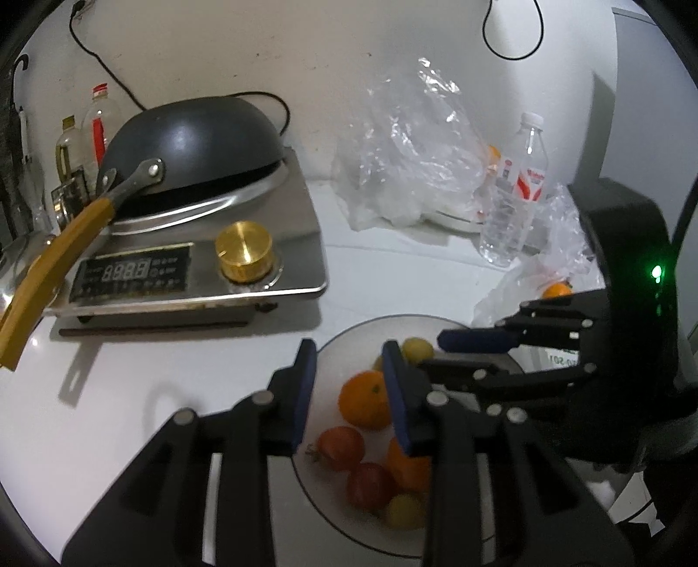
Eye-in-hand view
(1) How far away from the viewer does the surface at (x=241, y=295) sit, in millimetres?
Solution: Roughly 166 millimetres from the viewpoint.
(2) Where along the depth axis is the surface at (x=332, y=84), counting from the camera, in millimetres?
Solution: Depth: 434 millimetres.
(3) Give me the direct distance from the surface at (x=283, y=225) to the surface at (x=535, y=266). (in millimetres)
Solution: It comes to 286 millimetres.
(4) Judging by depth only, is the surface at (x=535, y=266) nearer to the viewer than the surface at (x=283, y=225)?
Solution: No.
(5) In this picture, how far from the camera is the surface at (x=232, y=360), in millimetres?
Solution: Roughly 196 millimetres from the viewpoint.
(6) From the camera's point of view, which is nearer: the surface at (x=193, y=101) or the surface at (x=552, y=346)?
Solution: The surface at (x=552, y=346).
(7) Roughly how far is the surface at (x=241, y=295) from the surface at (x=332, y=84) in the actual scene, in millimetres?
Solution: It's about 491 millimetres.
